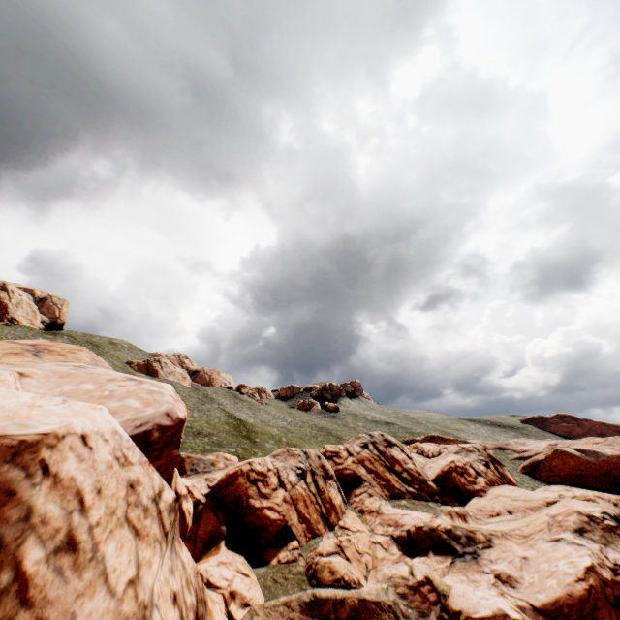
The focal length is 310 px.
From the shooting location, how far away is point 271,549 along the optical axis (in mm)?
26188

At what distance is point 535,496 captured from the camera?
3850 centimetres

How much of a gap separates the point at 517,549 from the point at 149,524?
3054 cm

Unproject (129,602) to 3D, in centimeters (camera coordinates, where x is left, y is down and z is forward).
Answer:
(378, 611, 649)

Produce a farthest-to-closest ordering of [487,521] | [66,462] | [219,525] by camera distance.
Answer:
[487,521]
[219,525]
[66,462]

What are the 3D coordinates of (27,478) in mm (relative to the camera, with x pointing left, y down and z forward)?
(5295, 3151, 5812)

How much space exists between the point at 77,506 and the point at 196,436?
52.1m

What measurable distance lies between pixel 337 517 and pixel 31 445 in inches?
1312

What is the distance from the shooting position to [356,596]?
21.1 meters

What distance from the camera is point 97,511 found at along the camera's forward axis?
671 centimetres

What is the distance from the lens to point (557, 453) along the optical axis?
50.8 meters

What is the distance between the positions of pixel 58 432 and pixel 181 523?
37.7 feet

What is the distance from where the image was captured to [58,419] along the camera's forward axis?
7.41 meters

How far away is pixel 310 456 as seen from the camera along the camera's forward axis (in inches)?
1474

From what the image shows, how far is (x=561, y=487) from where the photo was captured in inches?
1617

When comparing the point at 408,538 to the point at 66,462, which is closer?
the point at 66,462

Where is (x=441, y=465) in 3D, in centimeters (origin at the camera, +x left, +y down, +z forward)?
(-1884, 2232, 4450)

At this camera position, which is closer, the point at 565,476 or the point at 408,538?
the point at 408,538

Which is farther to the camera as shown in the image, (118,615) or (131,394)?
(131,394)

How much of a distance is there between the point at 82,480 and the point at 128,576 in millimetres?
2298

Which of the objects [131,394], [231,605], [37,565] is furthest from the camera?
[231,605]

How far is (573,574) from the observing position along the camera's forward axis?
19516mm

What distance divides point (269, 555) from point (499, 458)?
5567 cm
